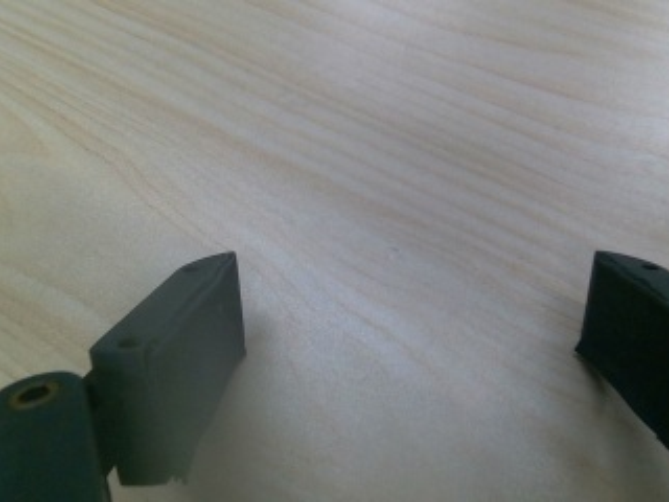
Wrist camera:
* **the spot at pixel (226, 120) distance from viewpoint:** 0.139 m
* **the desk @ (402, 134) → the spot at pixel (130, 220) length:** 0.078 m
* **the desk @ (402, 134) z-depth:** 0.132 m
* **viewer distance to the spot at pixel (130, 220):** 0.124 m
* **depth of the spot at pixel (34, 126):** 0.144 m
